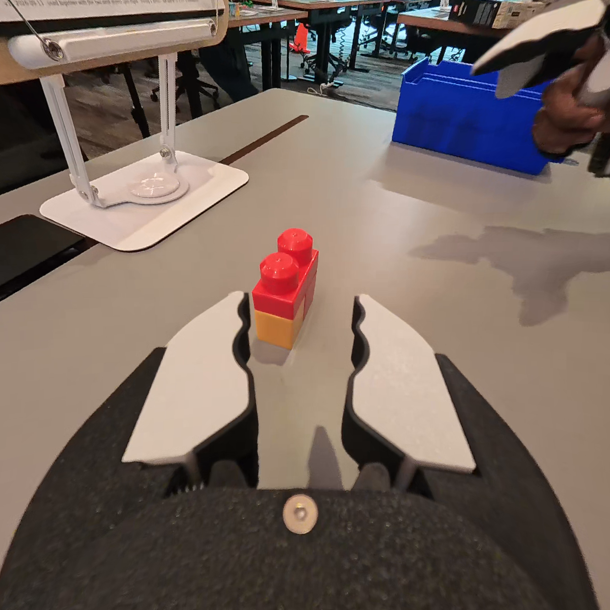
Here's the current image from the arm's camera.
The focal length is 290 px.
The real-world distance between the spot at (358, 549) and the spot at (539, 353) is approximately 288 mm.
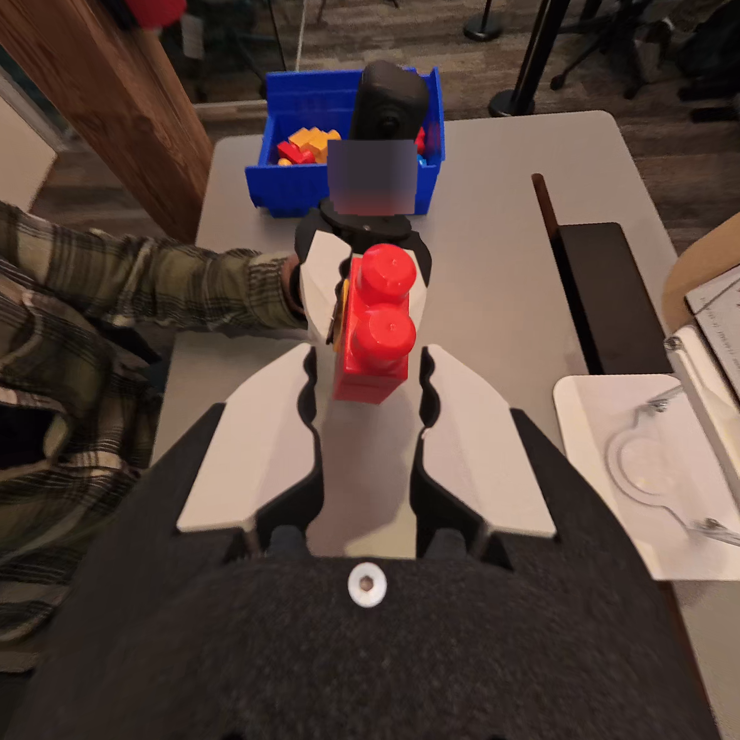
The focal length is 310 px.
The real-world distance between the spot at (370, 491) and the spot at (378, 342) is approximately 294 mm.
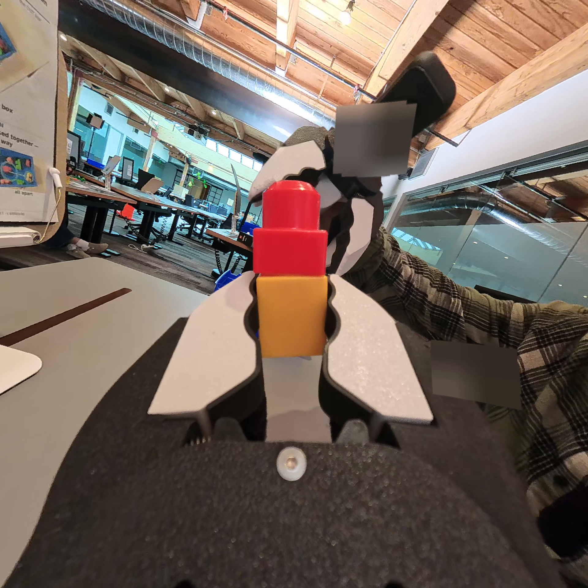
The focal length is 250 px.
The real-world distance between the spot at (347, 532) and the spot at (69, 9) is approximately 5948 mm.
